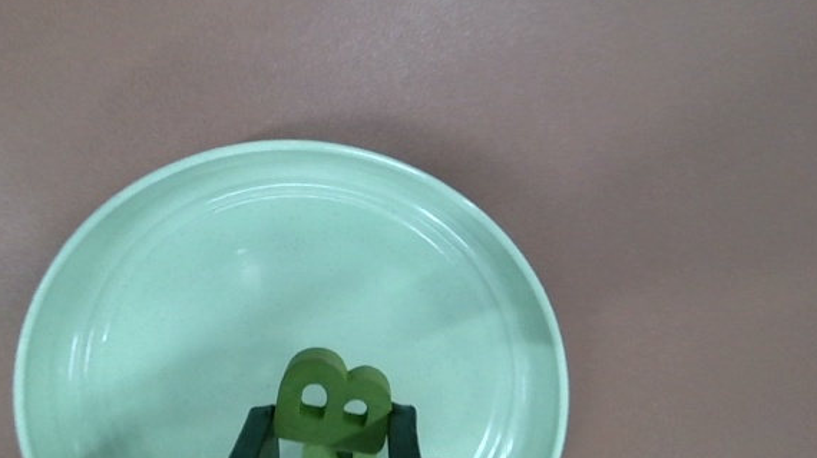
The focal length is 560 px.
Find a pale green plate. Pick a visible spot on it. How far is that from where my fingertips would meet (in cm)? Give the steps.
Where the fingertips would meet: pixel (330, 435), depth ~ 16.4 cm
Pale green plate: pixel (247, 254), depth ~ 21.1 cm
Forward = object depth - fingertip depth = 21.1 - 16.4 = 4.7 cm
Right of the fingertips ~ -3.5 cm
Down from the fingertips ~ -5.2 cm
Straight-line distance = sqrt(forward**2 + right**2 + down**2) = sqrt(4.7**2 + (-3.5)**2 + (-5.2)**2) = 7.8 cm
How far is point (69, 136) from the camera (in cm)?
20.4
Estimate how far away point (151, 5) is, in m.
0.196
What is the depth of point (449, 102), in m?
0.205
